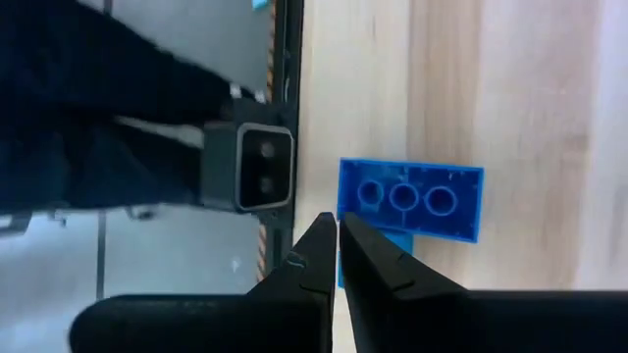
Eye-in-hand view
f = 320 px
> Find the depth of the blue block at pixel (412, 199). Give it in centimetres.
The blue block at pixel (412, 199) sits about 15.9 cm away.
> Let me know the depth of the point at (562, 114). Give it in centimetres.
Roughly 14.8 cm from the viewpoint.
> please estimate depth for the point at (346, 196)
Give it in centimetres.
It's about 17.2 cm away.
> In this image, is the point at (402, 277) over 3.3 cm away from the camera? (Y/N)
Y
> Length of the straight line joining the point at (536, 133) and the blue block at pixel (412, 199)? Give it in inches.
It's about 2.6 in.
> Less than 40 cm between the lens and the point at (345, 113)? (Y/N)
Y
